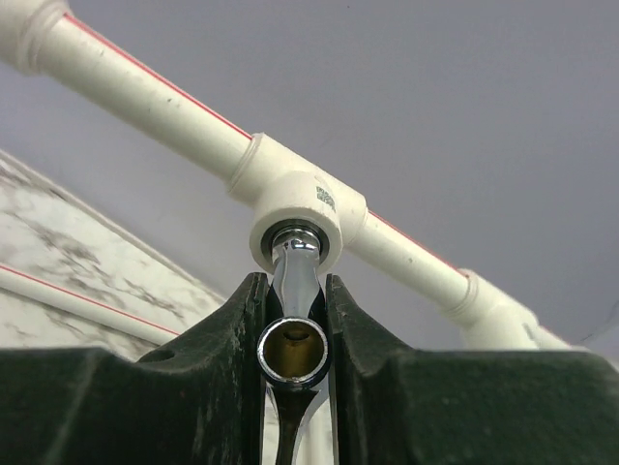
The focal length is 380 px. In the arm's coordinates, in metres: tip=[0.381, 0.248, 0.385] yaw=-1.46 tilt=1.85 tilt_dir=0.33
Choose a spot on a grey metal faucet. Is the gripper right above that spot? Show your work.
Grey metal faucet: at (294, 265)
Going straight down, the gripper lands at: (297, 285)
Error right in the image: about -0.010 m
Error up in the image: about -0.012 m, ignoring height (the point only appears above the landing spot because of the viewpoint)
Image right, in the arm's axes = (cos(yaw), sin(yaw)) = (cos(-1.46), sin(-1.46)) = (0.111, -0.994)
Image up, in the arm's axes = (-sin(yaw), cos(yaw)) = (0.994, 0.111)
Move = error right * image right + error up * image up = -0.010 * (0.111, -0.994) + (-0.012) * (0.994, 0.111) = (-0.013, 0.009) m
New position = tip + move = (0.381, 0.248) + (-0.013, 0.009) = (0.368, 0.257) m
Length of the move = sqrt((-0.013)^2 + 0.009^2) = 0.016 m
Lined up (within 0.02 m)? 0.016 < 0.02, so yes
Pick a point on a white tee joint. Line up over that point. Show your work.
White tee joint: at (309, 209)
Going straight down, the gripper lands at: (297, 285)
Error right in the image: about -0.014 m, ignoring height (the point only appears right of the landing spot because of the viewpoint)
Error up in the image: about 0.005 m
Image right, in the arm's axes = (cos(yaw), sin(yaw)) = (cos(-1.46), sin(-1.46)) = (0.111, -0.994)
Image up, in the arm's axes = (-sin(yaw), cos(yaw)) = (0.994, 0.111)
Move = error right * image right + error up * image up = -0.014 * (0.111, -0.994) + 0.005 * (0.994, 0.111) = (0.003, 0.014) m
New position = tip + move = (0.381, 0.248) + (0.003, 0.014) = (0.384, 0.262) m
Length of the move = sqrt(0.003^2 + 0.014^2) = 0.014 m
Lined up already (within 0.02 m)? 0.014 < 0.02, so yes
